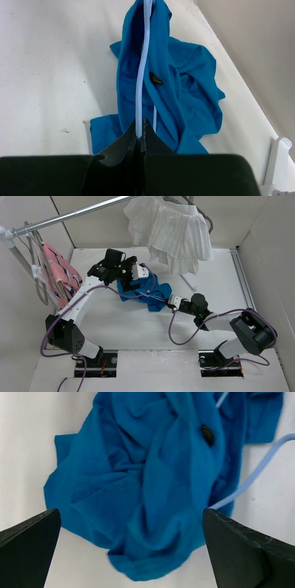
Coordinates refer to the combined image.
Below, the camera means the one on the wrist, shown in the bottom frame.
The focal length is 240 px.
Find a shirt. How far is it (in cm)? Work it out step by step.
Location: (149, 460)
Edges: (97, 393), (227, 495)
Apparent span = sqrt((227 - 97)**2 + (495 - 393)**2) = 165 px
Real span ~ 22.6 cm
Depth = focal length * real span / apparent span = 240 * 22.6 / 165 = 32.9 cm
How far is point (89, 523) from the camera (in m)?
0.35
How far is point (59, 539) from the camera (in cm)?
44.4
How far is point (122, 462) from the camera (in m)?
0.33
